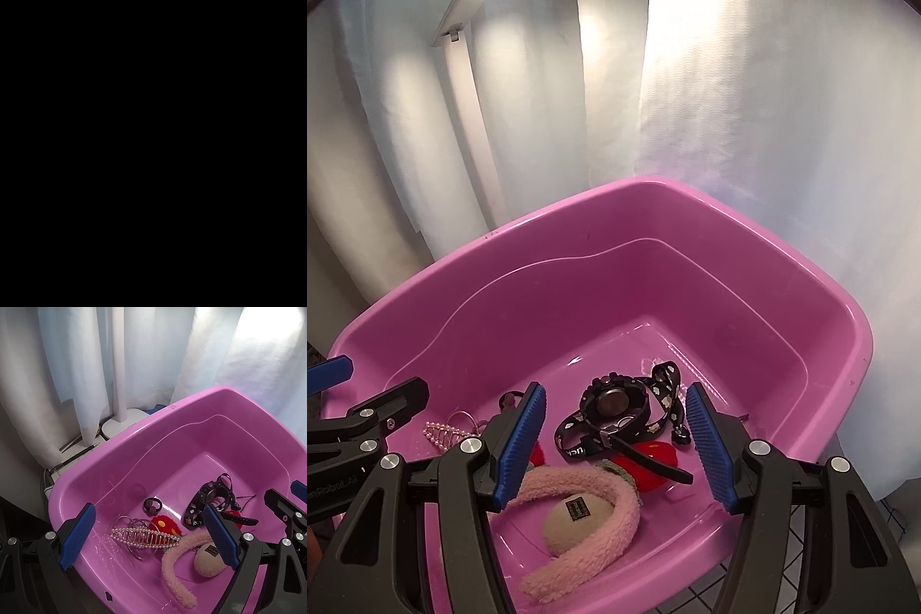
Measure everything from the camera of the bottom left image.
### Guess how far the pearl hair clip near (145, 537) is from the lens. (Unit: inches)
9.1 in

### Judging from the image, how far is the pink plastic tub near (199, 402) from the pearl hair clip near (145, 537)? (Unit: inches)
9.2 in

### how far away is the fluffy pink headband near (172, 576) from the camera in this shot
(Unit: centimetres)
16.3 cm

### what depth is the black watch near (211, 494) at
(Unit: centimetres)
27.7 cm

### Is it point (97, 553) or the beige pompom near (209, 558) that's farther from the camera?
the beige pompom near (209, 558)

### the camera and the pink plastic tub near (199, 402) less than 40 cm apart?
yes

